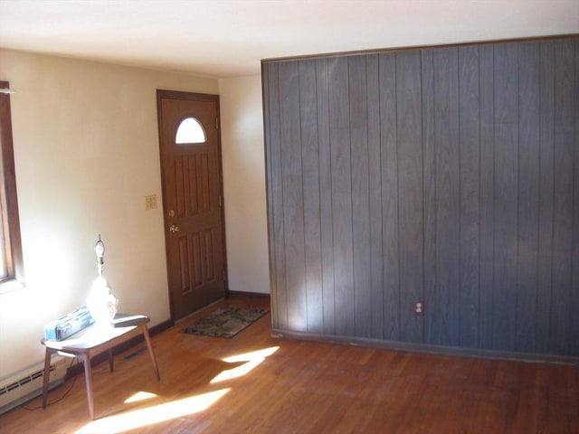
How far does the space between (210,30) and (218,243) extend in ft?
9.87

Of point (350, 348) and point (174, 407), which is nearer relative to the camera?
point (174, 407)

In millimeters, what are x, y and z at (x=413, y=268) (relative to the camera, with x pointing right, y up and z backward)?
(919, -377, -4355)

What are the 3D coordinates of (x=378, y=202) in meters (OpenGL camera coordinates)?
(0.66, 0.11, -4.39)

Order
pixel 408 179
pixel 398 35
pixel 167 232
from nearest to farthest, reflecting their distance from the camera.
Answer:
pixel 398 35 < pixel 408 179 < pixel 167 232

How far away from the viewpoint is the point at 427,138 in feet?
13.8

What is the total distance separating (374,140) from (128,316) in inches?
84.6

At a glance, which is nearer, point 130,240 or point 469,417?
point 469,417

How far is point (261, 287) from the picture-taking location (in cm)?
596

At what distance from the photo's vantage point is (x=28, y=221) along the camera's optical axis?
3777mm

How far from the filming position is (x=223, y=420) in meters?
3.44

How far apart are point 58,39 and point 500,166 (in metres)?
2.92

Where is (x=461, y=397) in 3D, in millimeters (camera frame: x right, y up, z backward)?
(1060, -1110, -3627)

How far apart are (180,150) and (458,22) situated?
2.82 metres

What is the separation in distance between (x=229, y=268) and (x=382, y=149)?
240cm

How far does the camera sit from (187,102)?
533cm

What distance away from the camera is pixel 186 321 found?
17.5 ft

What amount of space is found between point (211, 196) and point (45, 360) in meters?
2.49

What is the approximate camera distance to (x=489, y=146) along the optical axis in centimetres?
407

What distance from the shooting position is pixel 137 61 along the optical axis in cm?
441

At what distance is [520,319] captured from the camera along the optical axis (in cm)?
413

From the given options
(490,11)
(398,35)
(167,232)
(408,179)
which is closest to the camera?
(490,11)

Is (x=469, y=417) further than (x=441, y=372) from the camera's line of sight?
No
